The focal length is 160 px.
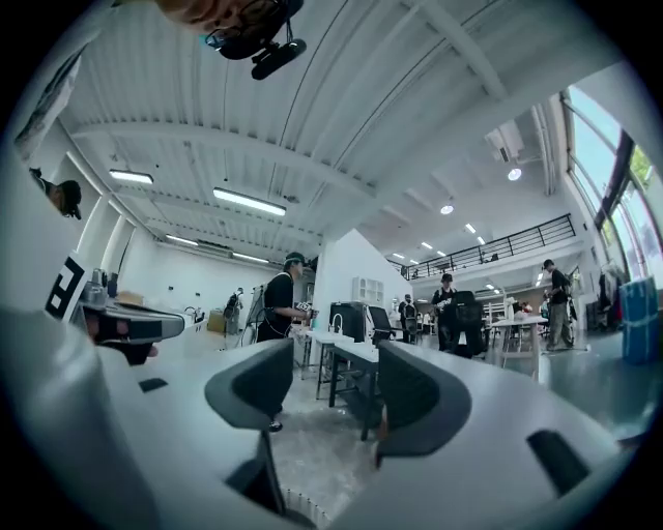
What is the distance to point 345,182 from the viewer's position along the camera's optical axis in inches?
76.16

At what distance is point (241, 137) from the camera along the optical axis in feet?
4.620

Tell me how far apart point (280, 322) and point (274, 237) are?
336.3 centimetres

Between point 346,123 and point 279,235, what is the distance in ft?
9.674

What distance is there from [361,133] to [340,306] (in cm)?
269.7

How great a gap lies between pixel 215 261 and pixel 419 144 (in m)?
6.531

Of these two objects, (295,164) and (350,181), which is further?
(350,181)

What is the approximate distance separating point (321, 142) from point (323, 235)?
2377 millimetres

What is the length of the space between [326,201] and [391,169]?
3.918 feet

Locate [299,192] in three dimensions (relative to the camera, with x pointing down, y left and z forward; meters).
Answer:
(-1.144, 0.547, 2.316)

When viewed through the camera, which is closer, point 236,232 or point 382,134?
point 382,134

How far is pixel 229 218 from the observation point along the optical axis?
9.856 feet

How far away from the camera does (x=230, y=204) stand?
2772mm

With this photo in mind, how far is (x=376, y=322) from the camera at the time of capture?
2.252 m

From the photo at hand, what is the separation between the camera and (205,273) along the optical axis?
4.728 metres

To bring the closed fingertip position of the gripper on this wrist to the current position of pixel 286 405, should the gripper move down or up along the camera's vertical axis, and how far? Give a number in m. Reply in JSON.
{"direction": "down", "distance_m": 1.584}

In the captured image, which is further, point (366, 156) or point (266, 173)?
point (266, 173)

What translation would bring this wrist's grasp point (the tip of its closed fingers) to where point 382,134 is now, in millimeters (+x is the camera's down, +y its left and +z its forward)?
(-1478, -536, 1270)

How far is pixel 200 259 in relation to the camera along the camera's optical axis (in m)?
4.710

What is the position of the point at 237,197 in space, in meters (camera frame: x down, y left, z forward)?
(-1.030, 1.488, 2.071)

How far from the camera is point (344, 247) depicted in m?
4.518

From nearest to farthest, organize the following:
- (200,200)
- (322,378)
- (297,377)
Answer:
(322,378) → (297,377) → (200,200)

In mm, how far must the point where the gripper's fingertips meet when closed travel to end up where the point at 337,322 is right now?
2373

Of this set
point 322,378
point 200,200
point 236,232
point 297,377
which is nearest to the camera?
point 322,378

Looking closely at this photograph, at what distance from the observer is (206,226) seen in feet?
11.946

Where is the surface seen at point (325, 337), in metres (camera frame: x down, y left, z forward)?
(1.050, 0.122, 2.082)

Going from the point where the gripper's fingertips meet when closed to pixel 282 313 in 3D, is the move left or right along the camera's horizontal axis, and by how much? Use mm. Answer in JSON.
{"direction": "left", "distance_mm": 438}
